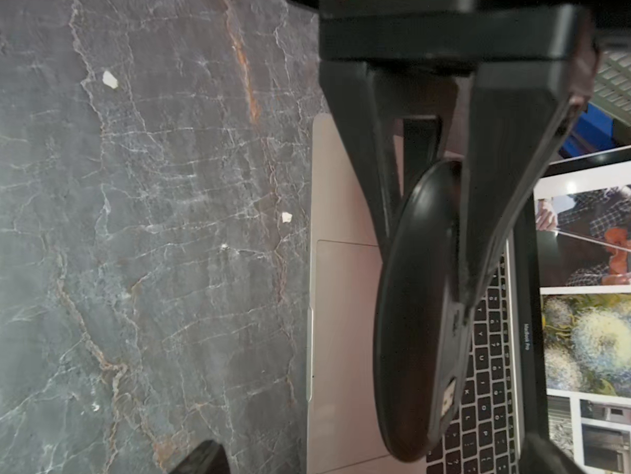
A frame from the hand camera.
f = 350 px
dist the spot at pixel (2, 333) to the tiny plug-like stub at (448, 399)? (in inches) ~7.8 in.
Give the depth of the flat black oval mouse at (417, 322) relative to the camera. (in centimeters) ~11.1 cm.
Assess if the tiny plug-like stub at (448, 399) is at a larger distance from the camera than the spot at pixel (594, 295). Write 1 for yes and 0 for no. 0
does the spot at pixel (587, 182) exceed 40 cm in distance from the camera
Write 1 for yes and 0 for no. 0
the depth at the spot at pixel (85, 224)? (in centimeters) ~20.0 cm.
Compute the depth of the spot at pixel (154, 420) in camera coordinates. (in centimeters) ~19.5 cm.
